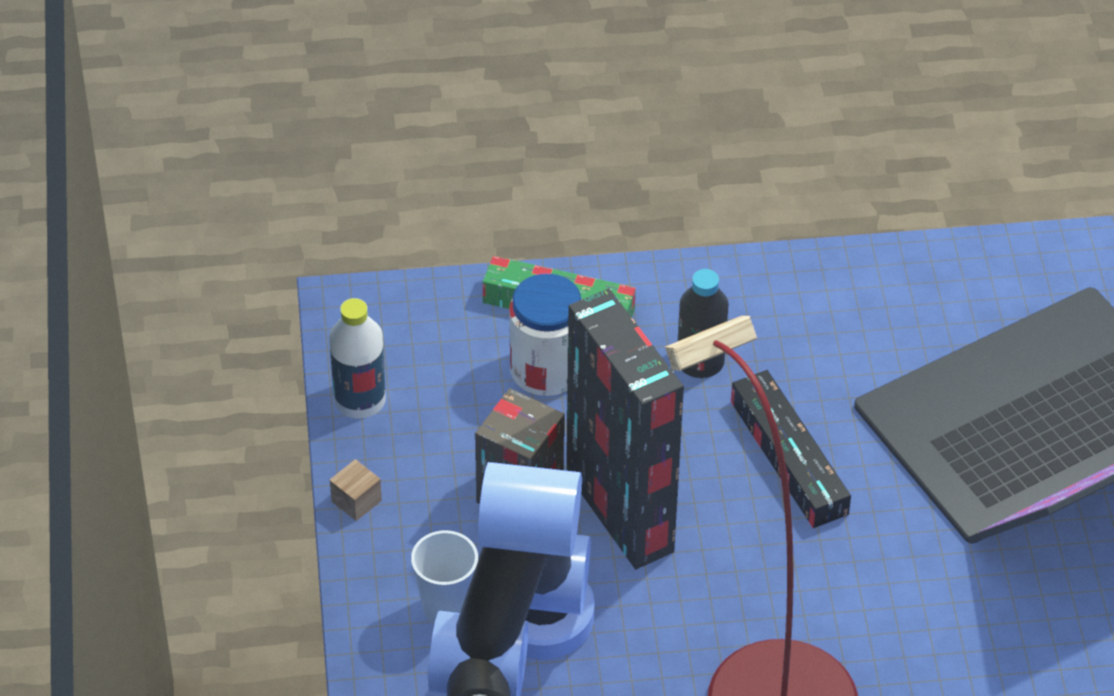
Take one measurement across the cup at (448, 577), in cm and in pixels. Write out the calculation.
Real span: about 9.0 cm
Endpoints: (438, 532), (457, 612)
Span in the image = sqrt((457 - 438)^2 + (612 - 532)^2) = 82 px
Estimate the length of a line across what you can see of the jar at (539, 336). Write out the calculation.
Real span: about 14.5 cm
Endpoints: (531, 392), (550, 273)
Span in the image = sqrt((550 - 531)^2 + (392 - 273)^2) = 121 px
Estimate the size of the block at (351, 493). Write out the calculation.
Real span: about 5.6 cm
Endpoints: (337, 505), (374, 474)
Span in the image = sqrt((374 - 337)^2 + (505 - 474)^2) = 48 px
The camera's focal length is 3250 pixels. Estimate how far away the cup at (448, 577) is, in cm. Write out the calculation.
Distance from the camera = focal length * real span / span in the image = 3250 * 9.0 / 82 = 356.7 cm
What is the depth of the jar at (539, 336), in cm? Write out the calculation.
Distance from the camera = focal length * real span / span in the image = 3250 * 14.5 / 121 = 389.5 cm
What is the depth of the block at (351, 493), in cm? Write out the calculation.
Distance from the camera = focal length * real span / span in the image = 3250 * 5.6 / 48 = 379.2 cm
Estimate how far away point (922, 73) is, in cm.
531.4
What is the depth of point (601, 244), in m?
5.07
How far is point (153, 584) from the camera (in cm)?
423.2
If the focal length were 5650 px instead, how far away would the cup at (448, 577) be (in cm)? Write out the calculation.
Distance from the camera = focal length * real span / span in the image = 5650 * 9.0 / 82 = 620.1 cm
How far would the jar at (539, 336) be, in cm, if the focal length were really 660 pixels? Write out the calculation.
Distance from the camera = focal length * real span / span in the image = 660 * 14.5 / 121 = 79.1 cm
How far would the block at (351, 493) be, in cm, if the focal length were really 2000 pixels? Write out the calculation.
Distance from the camera = focal length * real span / span in the image = 2000 * 5.6 / 48 = 233.3 cm
